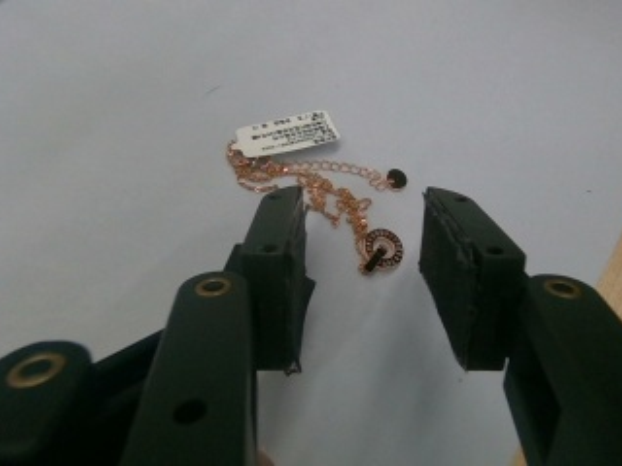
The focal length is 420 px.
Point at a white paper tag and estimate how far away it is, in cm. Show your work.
Pixel: (286, 131)
Endpoints: (233, 146), (332, 125)
Span in the image = √((332 - 233)² + (146 - 125)²) = 101 px
Actual span ≈ 3.2 cm
Depth = focal length · actual span / span in the image = 420 · 3.2 / 101 = 13.3 cm
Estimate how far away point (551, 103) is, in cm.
15.9
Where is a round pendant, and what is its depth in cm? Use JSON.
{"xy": [383, 249], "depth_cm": 12.8}
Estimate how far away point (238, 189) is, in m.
0.13
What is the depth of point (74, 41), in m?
0.14
